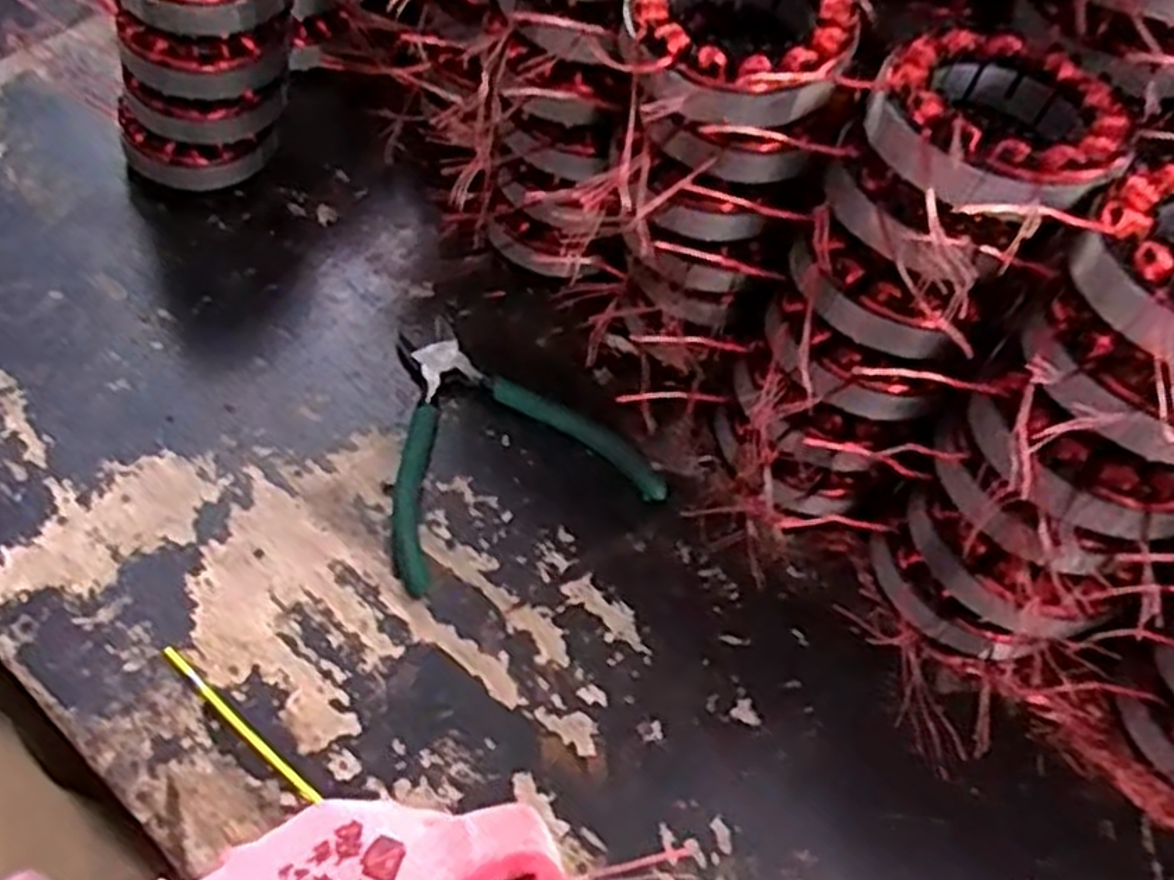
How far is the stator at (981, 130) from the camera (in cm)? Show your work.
Edge pixels: (862, 125), (1134, 125)
Real size ≈ 9.9 cm
Size in the image = 1134 - 862 = 272 px
Focal length ≈ 960 px
Depth = focal length × real size / size in the image = 960 × 9.9 / 272 = 34.9 cm
